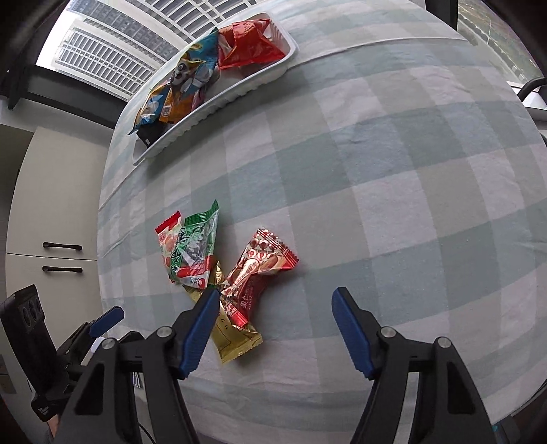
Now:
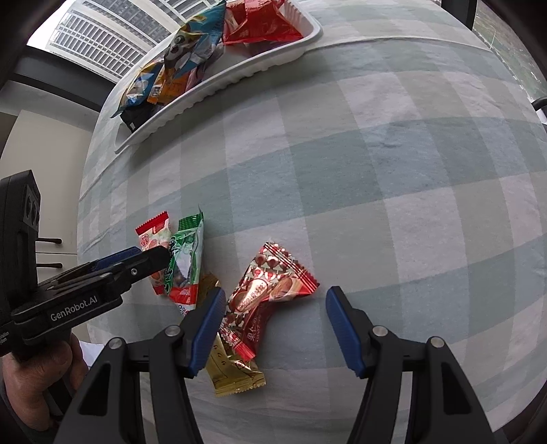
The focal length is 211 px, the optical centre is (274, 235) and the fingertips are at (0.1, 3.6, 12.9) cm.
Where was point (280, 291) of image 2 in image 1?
[267, 266]
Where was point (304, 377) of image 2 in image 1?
[294, 348]
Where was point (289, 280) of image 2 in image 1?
[276, 257]
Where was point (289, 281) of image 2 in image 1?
[276, 259]
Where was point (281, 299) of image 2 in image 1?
[267, 272]
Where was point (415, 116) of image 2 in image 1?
[380, 113]
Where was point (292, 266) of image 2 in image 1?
[279, 247]
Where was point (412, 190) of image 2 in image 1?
[377, 176]
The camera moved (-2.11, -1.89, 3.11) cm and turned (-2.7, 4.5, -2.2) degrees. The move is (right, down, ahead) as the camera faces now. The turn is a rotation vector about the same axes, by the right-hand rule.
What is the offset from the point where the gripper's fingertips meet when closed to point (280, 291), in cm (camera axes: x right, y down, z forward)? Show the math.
In image 1: (267, 266)
Lens distortion: small
Corrected for the turn = (267, 266) rotated by (2.7, -4.5, 2.2) degrees = (249, 255)
Shift in y = 255 − 291 = -36 px
Pixels from centre = 255 − 235 = 20 px
Depth = (focal length × move down − pixels from centre × move ahead) ÷ shift = (211 × (-1.89) − 20 × 3.11) ÷ (-36) = (-398.79 − 62.2) ÷ (-36) = -460.99 ÷ (-36) = 12.8 cm
Right of the camera = (x − centre x) × depth ÷ focal length = (280 − 274) × 12.8 ÷ 211 = 0.4 cm
Down from the camera = (y − centre y) × depth ÷ focal length = (291 − 235) × 12.8 ÷ 211 = 3.4 cm
Offset = (right, down, depth) − fingertips = (0.4, 3.4, 12.8) − (0.1, 3.6, 12.9) = (0.3, -0.2, -0.1) cm
Between the fingers? yes
